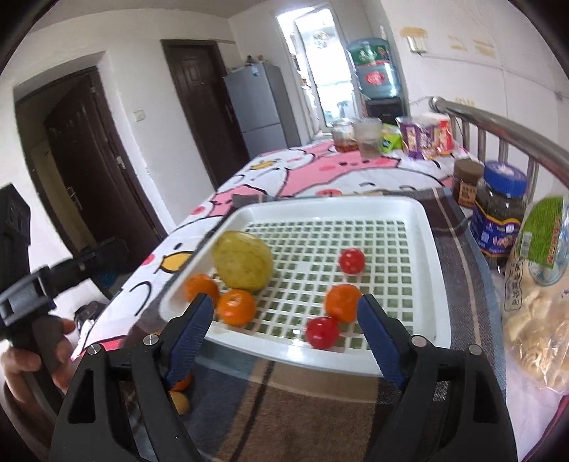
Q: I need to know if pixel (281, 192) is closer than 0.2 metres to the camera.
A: Nope.
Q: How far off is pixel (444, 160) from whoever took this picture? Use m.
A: Pixel (444, 160) sits about 0.45 metres away.
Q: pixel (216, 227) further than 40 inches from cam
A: Nope.
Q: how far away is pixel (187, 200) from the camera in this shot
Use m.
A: Maybe 1.79 metres.
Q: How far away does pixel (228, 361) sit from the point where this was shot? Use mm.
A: Close to 199 millimetres.
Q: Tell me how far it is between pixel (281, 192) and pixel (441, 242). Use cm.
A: approx 37 centimetres
